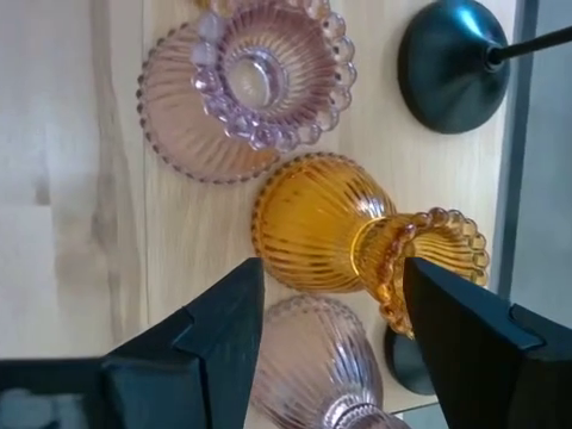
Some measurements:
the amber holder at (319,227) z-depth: 15 cm
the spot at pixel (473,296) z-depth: 8 cm
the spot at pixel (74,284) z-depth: 30 cm
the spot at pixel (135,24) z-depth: 29 cm
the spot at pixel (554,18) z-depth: 146 cm
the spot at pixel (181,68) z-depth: 16 cm
